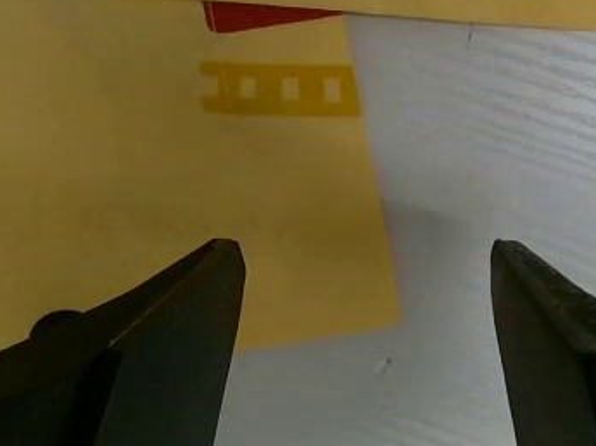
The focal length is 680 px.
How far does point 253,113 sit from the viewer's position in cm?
16.9

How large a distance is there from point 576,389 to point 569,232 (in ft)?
0.284

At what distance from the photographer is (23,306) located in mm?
188

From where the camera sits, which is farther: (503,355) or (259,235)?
(259,235)

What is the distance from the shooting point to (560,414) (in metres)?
0.088

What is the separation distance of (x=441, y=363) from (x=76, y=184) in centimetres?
10.3

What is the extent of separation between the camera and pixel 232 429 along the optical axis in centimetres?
18.3

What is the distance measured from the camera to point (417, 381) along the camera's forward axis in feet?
0.564

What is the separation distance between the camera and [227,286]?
0.464 feet

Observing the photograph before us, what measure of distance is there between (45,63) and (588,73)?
133 mm

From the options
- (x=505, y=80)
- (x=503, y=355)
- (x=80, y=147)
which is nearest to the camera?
(x=503, y=355)

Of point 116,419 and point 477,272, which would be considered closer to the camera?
point 116,419

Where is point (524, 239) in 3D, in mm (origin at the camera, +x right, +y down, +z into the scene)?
(56, 4, 161)

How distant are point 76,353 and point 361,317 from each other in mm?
94

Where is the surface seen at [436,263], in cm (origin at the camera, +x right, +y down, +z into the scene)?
(3.4, 1.0, 16.6)

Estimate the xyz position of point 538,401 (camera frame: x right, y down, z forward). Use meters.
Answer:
(0.037, 0.028, 0.102)

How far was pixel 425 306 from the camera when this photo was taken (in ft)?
0.553

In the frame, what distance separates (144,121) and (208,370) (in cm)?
7.2

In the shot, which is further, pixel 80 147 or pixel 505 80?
pixel 80 147

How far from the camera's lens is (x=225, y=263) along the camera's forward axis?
141 mm

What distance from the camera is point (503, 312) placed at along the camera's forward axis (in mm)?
130

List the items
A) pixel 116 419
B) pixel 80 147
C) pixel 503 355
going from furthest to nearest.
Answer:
pixel 80 147, pixel 503 355, pixel 116 419
